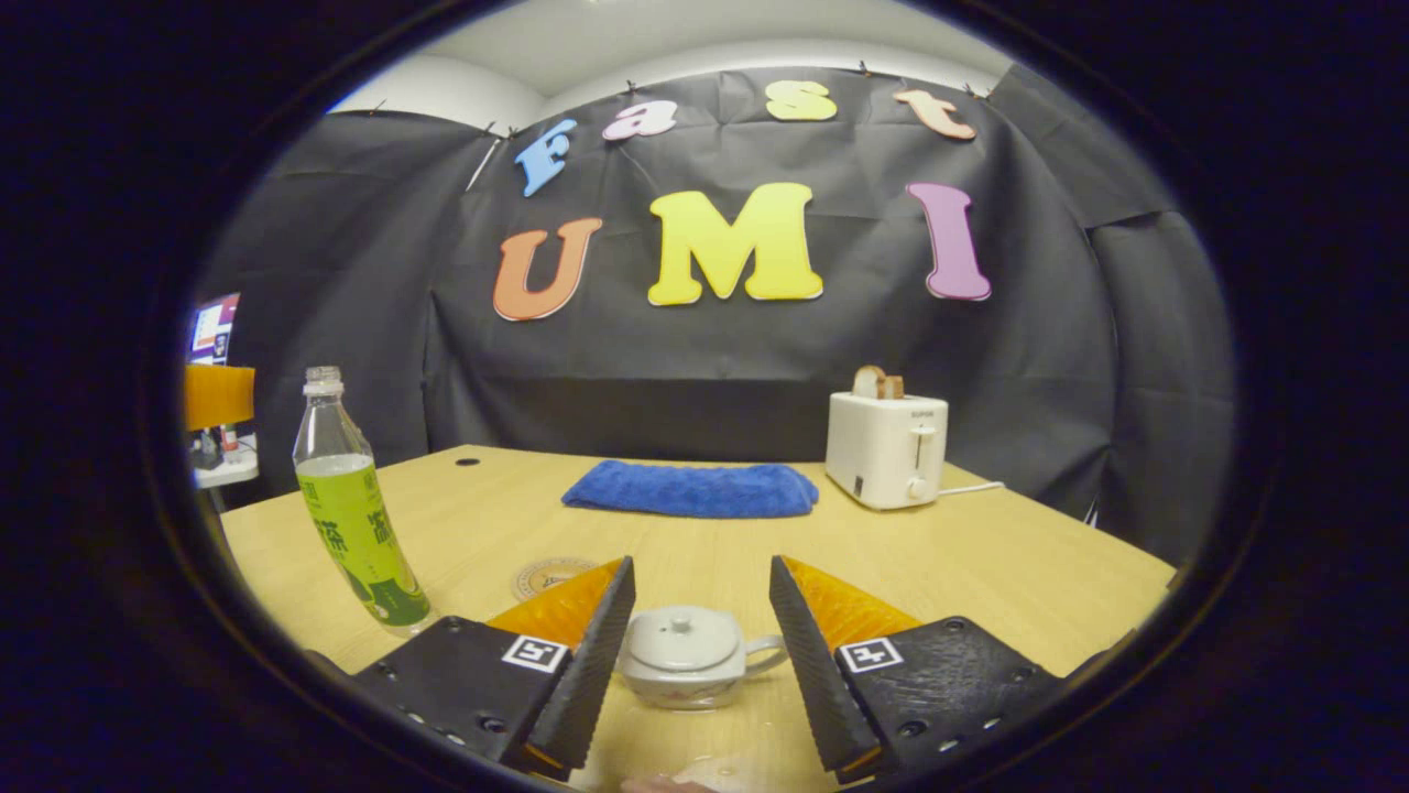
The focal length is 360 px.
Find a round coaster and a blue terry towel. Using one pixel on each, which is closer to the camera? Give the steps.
Round coaster: pixel (550, 571), depth ≈ 29.0 cm
Blue terry towel: pixel (761, 491), depth ≈ 52.1 cm
Comparison: 29.0 < 52.1
Closer: round coaster
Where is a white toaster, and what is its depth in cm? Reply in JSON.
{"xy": [887, 433], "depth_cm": 43.8}
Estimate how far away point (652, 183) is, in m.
0.71
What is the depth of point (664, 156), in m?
0.69
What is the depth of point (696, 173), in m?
0.68
